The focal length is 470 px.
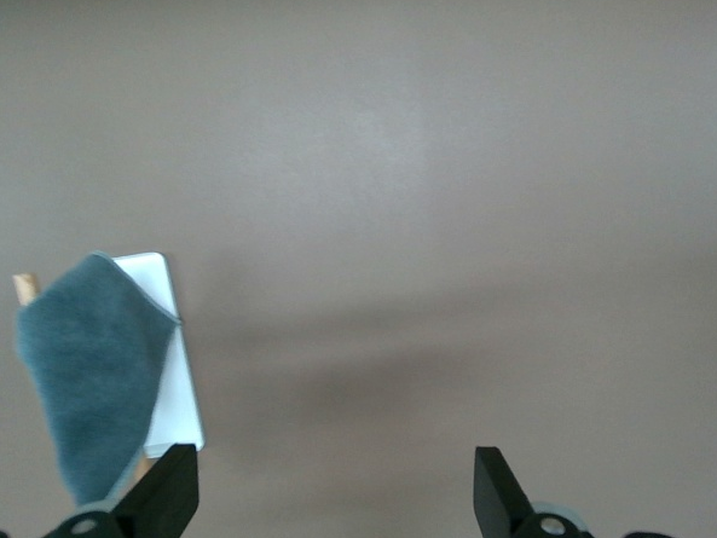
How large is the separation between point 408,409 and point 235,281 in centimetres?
23.3

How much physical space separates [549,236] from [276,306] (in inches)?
11.63

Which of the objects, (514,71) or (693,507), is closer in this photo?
(514,71)

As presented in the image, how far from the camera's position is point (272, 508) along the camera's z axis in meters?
0.531

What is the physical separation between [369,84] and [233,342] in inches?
11.80

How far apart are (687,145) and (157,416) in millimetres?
622

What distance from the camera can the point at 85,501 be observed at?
326 mm

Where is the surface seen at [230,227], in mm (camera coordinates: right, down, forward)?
(-130, -42, 481)

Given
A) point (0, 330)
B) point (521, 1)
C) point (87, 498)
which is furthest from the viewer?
point (0, 330)

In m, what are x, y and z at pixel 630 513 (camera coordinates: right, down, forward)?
(0.319, 0.287, 0.533)

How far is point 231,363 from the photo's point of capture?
0.505 m

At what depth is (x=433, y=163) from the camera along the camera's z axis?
1.547 ft

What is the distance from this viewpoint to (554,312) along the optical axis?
499 mm

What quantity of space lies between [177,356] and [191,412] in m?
0.065

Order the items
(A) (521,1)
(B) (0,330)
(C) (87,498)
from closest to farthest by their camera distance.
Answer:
(C) (87,498) → (A) (521,1) → (B) (0,330)

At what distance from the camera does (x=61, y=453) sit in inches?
13.12

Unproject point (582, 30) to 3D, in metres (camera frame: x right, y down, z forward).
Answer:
(0.220, -0.234, 0.456)

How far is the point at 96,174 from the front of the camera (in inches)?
18.68

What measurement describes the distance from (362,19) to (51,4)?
0.974 feet

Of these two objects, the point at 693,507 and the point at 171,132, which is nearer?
the point at 171,132

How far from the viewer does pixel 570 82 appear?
46.2 centimetres

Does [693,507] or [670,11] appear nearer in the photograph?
[670,11]

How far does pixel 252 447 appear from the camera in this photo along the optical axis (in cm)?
52.1
